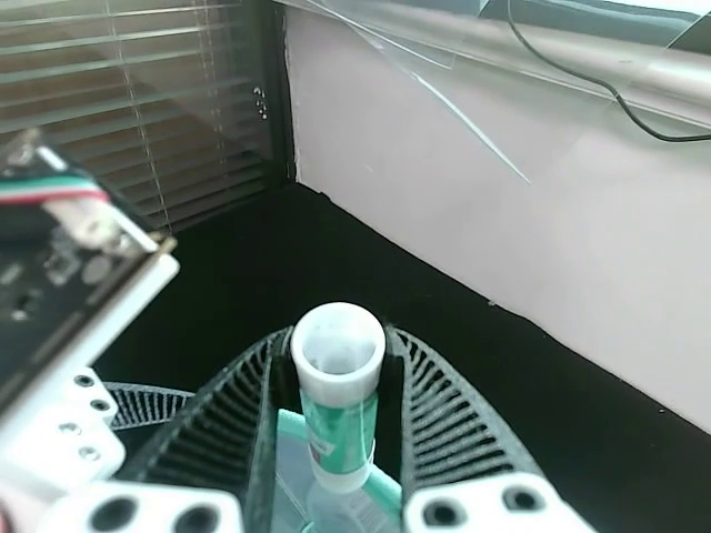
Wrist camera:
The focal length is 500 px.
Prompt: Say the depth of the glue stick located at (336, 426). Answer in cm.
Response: 13.0 cm

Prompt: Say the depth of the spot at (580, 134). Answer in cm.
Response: 36.4 cm

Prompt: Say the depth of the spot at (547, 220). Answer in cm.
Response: 43.3 cm

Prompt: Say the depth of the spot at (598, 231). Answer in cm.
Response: 39.9 cm

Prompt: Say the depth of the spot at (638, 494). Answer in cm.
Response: 38.7 cm

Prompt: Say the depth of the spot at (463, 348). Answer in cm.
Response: 50.1 cm

